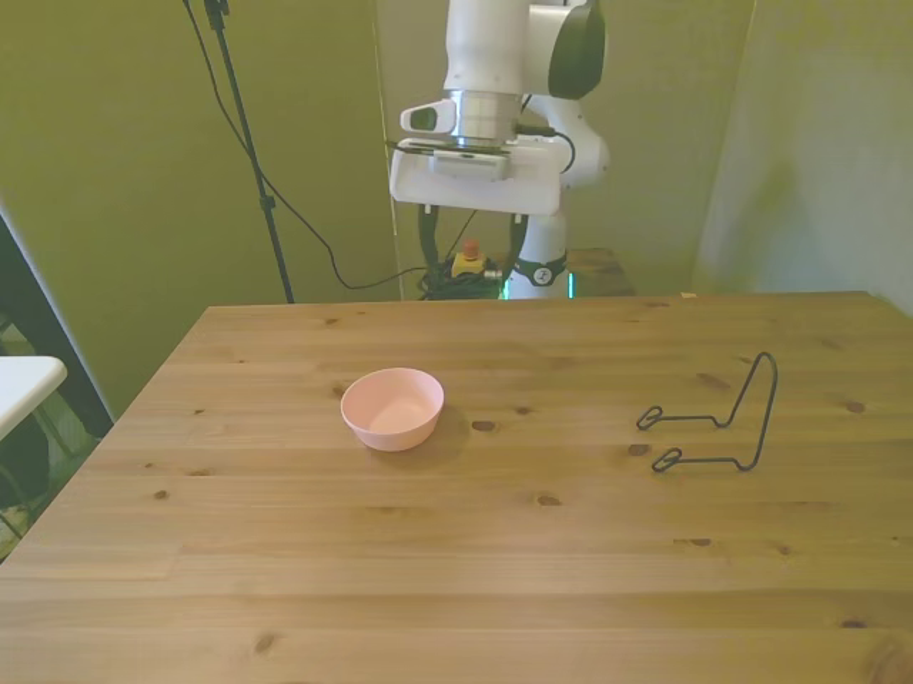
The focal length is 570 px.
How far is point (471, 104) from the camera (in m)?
0.59
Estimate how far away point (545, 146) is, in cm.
62.0
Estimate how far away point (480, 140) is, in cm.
61.3
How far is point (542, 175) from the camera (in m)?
0.63
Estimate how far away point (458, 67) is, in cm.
58.9
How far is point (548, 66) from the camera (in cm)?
63.9
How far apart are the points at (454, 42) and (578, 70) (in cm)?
14.9
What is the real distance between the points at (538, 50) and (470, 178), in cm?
16.0
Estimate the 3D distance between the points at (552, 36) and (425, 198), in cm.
22.6
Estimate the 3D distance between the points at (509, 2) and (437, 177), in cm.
18.8
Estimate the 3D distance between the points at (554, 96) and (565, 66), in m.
0.04
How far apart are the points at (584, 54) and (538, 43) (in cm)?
5.2
